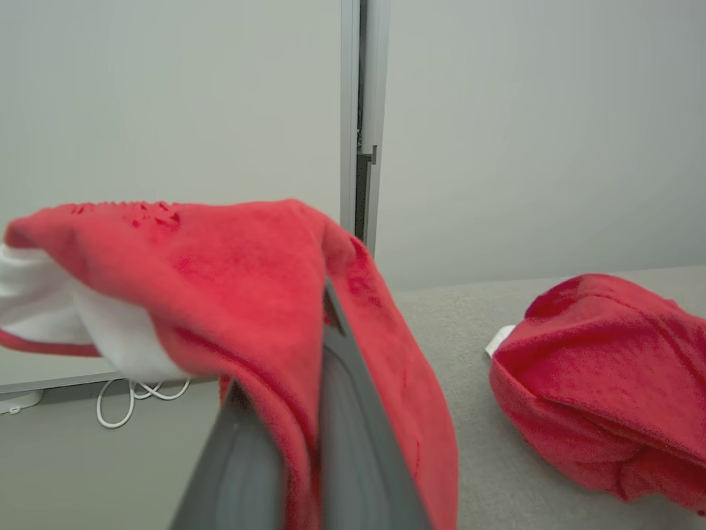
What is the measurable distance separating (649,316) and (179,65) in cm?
61.7

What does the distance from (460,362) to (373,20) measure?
529 millimetres

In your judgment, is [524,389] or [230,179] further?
[230,179]

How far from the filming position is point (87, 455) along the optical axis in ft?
1.980

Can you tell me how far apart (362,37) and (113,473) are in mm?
859

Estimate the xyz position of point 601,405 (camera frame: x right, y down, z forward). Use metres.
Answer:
(0.127, 0.072, 0.198)

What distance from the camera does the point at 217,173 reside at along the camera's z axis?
59.4 cm

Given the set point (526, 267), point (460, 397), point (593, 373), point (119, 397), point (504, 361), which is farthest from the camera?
point (526, 267)

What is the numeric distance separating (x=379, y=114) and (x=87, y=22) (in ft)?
1.532

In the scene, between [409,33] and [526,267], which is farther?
[526,267]

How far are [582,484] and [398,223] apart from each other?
1.810 ft

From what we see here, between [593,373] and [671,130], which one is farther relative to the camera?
[671,130]

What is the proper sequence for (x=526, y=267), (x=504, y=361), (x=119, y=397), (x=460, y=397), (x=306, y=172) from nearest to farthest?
(x=504, y=361) → (x=460, y=397) → (x=306, y=172) → (x=119, y=397) → (x=526, y=267)

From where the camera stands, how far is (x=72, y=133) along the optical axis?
0.503 metres

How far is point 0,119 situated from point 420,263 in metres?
0.781

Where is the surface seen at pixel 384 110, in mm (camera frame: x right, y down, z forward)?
(54, -269, 632)

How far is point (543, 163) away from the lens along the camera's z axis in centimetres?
76.5

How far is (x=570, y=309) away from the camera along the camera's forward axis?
24.5 centimetres

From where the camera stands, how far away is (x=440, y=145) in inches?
27.10

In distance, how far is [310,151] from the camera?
0.626m

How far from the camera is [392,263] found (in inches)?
30.50

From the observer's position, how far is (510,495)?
0.238 metres

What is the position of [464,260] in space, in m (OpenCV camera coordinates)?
(0.239, -0.010, 0.820)
